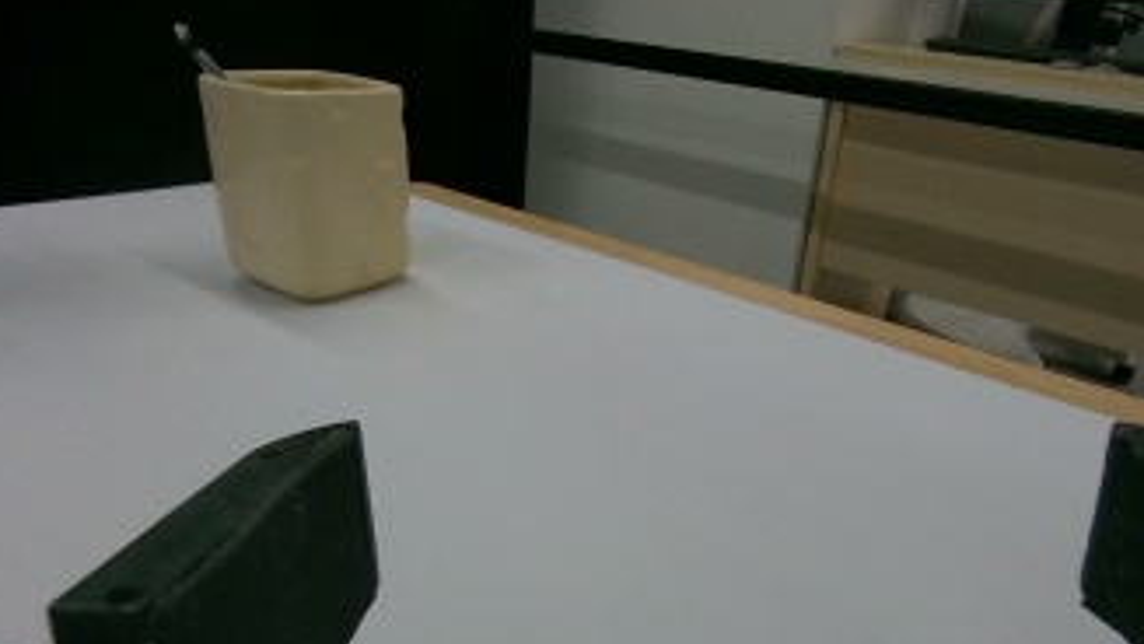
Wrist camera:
(1) Jaw opening for the cup? Roughly is fine.
Solution: Approximately 97 millimeters
(2) What's the camera's distance to the cup? Roughly is fine.
Solution: Approximately 375 millimeters
